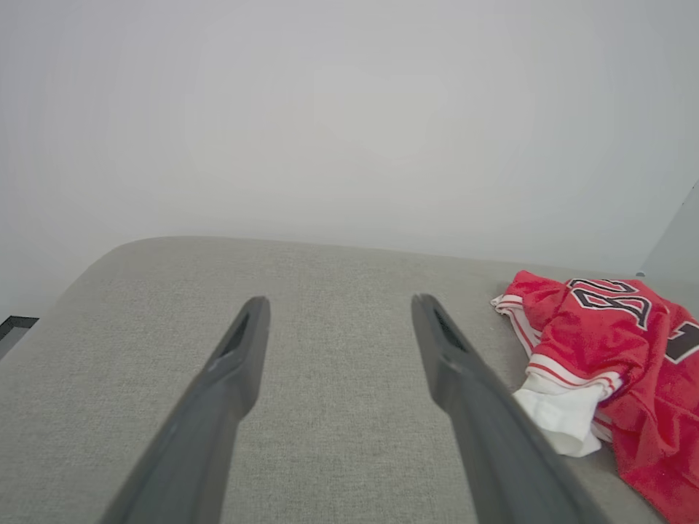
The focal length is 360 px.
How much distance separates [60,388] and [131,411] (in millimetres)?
67

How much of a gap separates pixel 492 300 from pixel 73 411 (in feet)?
1.337

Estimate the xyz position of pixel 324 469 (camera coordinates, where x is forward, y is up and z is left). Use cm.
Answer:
(24.2, -14.0, 1.7)

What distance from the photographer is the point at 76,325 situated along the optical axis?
0.330 m

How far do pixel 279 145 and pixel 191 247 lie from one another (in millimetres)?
212

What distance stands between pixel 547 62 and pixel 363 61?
0.284 m

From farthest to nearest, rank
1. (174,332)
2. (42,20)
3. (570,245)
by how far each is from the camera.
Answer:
1. (570,245)
2. (42,20)
3. (174,332)

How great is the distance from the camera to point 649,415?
0.240 meters

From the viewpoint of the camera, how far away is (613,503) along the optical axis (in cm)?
24.8

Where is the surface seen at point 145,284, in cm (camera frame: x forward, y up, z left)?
(38.9, -2.5, 22.6)

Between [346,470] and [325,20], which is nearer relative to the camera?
[346,470]

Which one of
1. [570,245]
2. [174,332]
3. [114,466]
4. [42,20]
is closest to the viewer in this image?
[114,466]

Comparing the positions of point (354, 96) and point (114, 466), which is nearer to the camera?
point (114, 466)

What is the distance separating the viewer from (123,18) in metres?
0.454

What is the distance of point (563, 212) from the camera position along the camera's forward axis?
68.0cm

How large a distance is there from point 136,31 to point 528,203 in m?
0.683

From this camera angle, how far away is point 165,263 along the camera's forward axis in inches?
16.77

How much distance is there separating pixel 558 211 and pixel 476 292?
364 mm

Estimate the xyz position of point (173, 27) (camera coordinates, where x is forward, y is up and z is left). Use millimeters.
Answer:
(462, 318, 238)

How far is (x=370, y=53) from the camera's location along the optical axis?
1.647 ft

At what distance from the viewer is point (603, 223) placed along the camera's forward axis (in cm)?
70.4

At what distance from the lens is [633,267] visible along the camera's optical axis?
0.777 meters

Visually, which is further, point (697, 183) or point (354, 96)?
point (697, 183)
